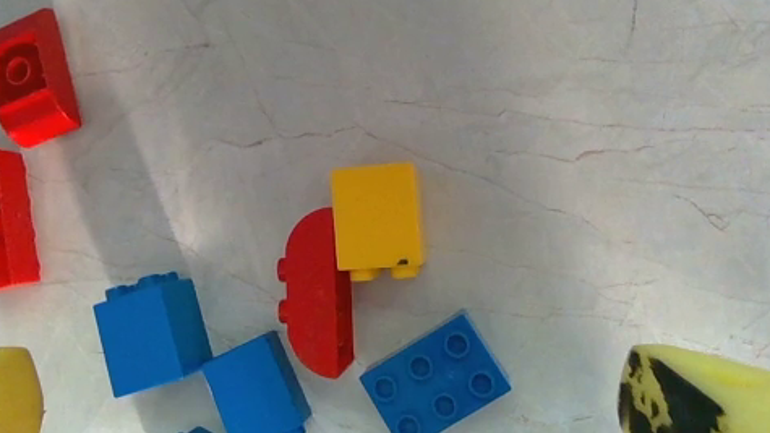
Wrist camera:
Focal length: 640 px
Query: In a Cartesian frame with y pointing up over the image, would subtracting the y of the blue brick @ (446,373) from the y of the yellow brick @ (375,195) give a positive or negative number?
Result: positive
Query: If a level laser beam moves upward across the image from its bottom, which of the blue brick @ (446,373) or the yellow brick @ (375,195) does it cross first?
Result: the blue brick
